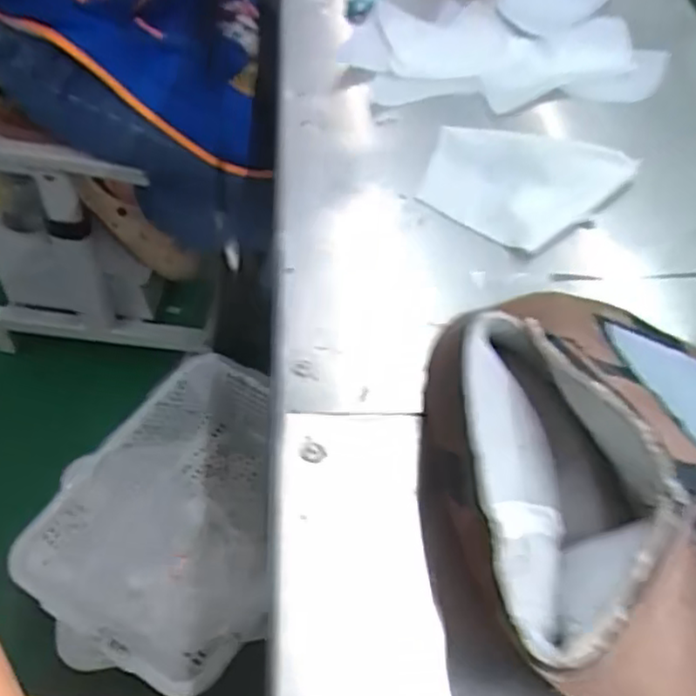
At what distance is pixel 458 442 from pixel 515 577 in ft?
0.200

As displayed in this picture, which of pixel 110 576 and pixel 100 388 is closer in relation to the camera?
pixel 110 576

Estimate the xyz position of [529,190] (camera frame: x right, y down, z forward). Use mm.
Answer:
(122, -106, 460)

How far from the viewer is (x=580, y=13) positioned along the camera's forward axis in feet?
2.145

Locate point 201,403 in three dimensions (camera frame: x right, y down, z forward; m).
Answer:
(-0.231, 0.087, 1.073)

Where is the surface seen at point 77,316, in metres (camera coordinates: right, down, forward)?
(-0.478, -0.056, 1.205)

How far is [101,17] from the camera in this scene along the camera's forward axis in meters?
0.774

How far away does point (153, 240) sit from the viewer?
1135 millimetres

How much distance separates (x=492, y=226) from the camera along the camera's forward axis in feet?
1.475

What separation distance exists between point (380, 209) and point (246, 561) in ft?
1.910

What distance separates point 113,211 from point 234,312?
290 mm

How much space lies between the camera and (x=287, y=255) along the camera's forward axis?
42.7 cm

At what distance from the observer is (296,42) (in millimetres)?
710

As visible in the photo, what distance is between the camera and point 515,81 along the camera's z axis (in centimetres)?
55.5

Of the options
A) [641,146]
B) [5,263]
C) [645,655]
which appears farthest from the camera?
[5,263]

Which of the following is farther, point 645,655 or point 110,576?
point 110,576

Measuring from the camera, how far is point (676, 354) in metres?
0.390

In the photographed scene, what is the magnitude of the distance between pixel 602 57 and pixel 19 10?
2.082 feet

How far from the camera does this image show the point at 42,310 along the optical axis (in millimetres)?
1211

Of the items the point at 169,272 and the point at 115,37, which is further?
the point at 169,272

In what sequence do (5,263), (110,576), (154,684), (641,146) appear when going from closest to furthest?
(641,146)
(154,684)
(110,576)
(5,263)

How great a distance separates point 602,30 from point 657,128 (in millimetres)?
137

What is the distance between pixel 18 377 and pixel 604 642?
125.7cm
